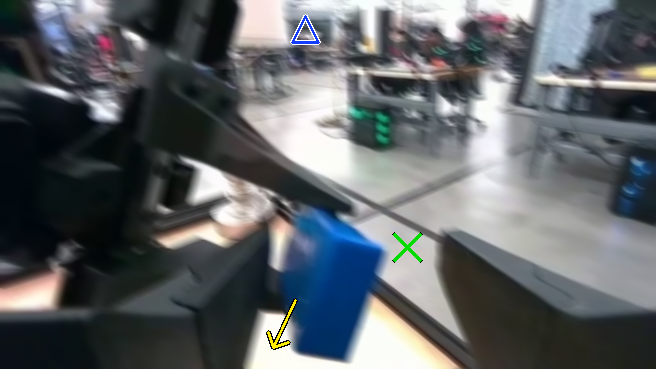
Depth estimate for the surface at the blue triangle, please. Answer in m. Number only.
6.01
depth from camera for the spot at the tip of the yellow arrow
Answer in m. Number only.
0.43
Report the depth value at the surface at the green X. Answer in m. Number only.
2.04
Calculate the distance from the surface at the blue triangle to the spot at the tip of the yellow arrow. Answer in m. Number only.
6.33
